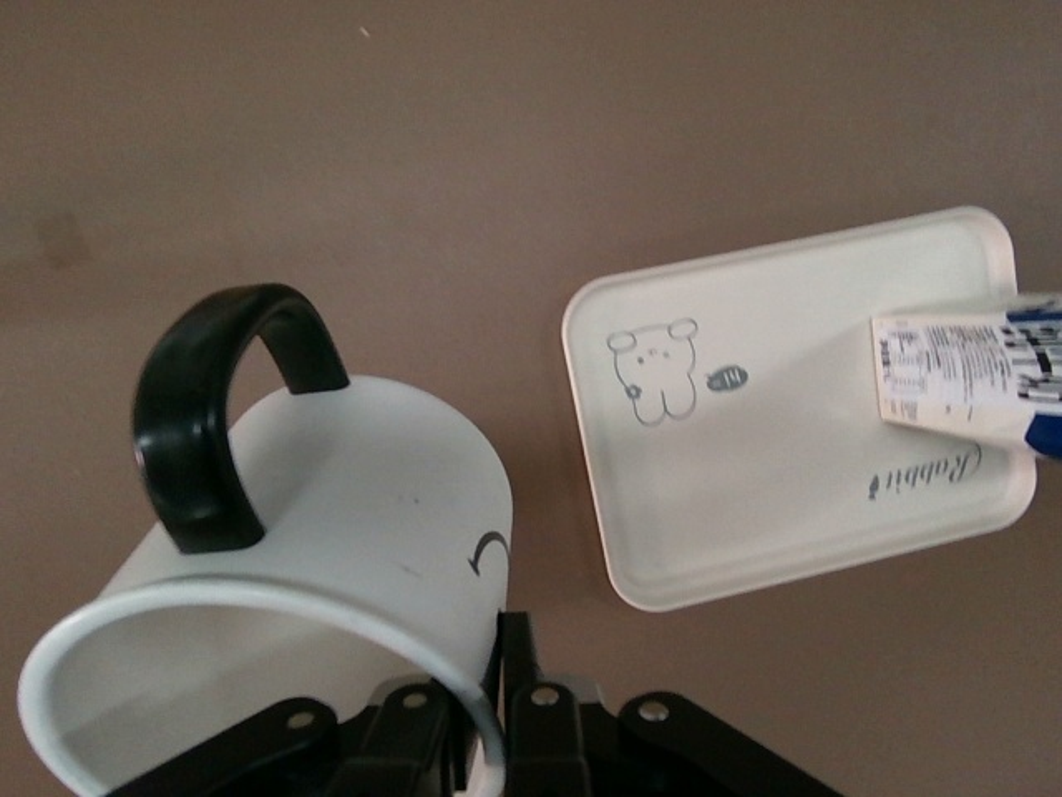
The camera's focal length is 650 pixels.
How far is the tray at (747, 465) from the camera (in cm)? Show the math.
Physical span ≈ 22.2 cm
Opposite edges: (777, 245), (840, 566)
Span in the image = √((840 - 777)² + (566 - 245)²) = 327 px
Depth = focal length · physical span / span in the image = 650 · 22.2 / 327 = 44.1 cm
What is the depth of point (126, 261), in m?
0.379
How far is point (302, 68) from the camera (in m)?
0.377
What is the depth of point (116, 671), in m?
0.140
